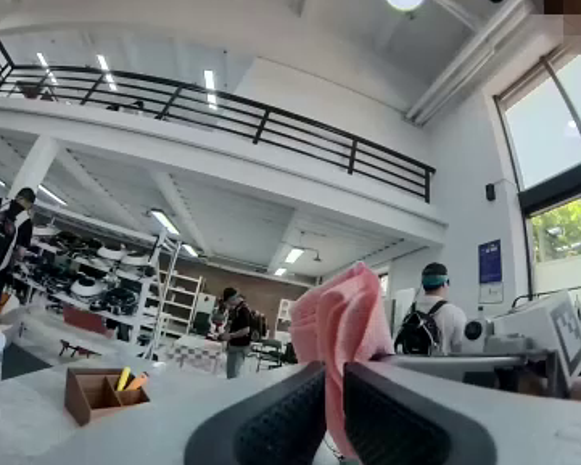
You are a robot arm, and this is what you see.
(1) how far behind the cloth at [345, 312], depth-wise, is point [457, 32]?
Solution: roughly 2.58 metres
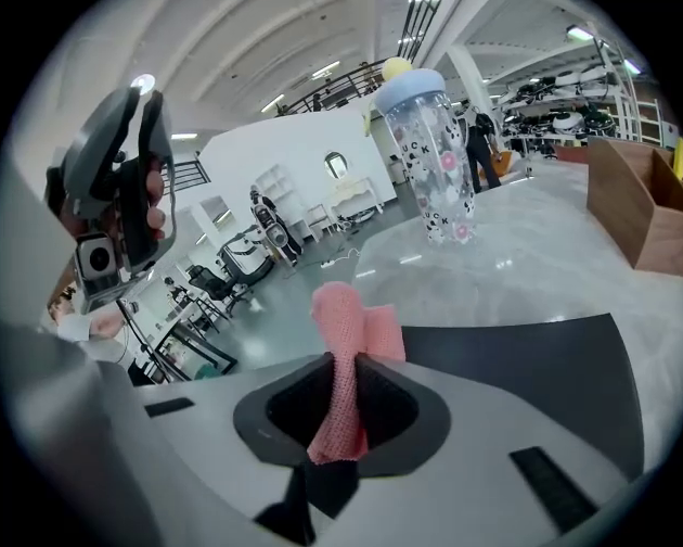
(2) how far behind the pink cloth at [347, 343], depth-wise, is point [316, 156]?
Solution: roughly 2.91 metres
